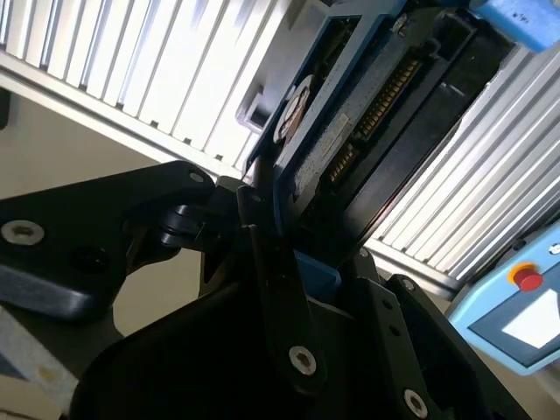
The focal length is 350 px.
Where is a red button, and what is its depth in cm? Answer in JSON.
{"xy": [528, 279], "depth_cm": 42.1}
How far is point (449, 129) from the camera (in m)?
0.09
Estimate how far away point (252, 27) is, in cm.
34.1
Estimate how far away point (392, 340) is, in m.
0.08
